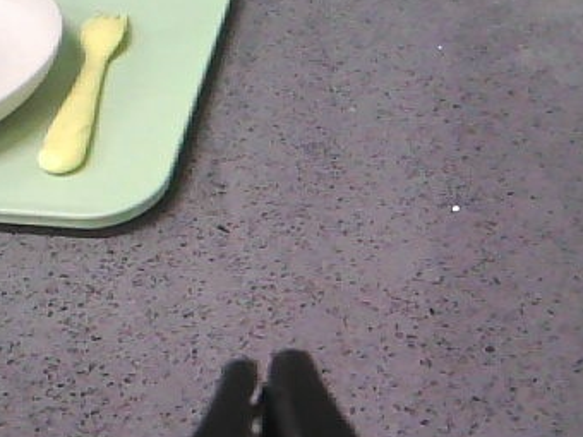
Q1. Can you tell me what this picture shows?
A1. A pale green tray holding a yellow fork and part of a white dish sits on a countertop, with the dark tips of a gripper at the bottom edge.

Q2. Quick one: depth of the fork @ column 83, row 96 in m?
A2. around 0.443 metres

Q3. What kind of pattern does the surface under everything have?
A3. It is greyish-purple and covered in small dark speckles.

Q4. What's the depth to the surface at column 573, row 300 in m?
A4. around 0.346 metres

